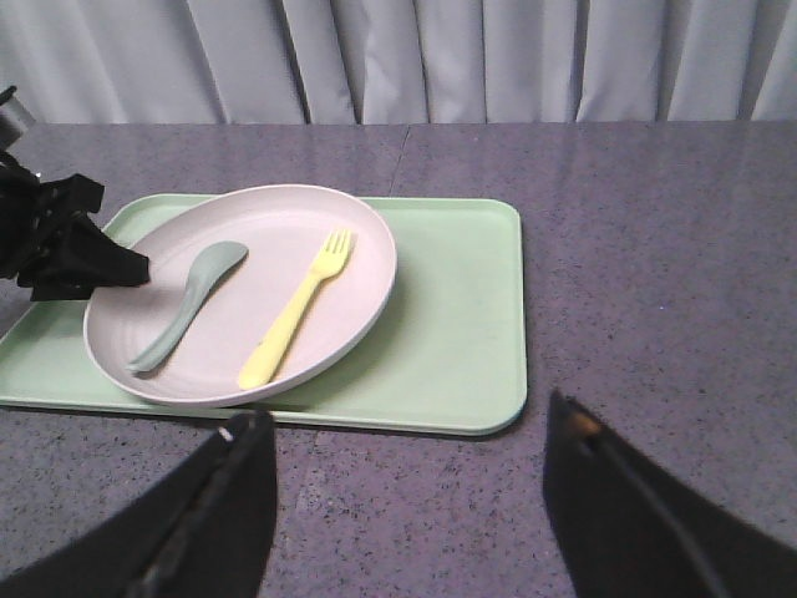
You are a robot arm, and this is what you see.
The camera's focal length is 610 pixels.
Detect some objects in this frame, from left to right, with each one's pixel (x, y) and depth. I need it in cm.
- gray-green spoon: [211, 264], 50.5 cm
- yellow fork: [263, 363], 41.6 cm
- light green tray: [446, 351], 41.8 cm

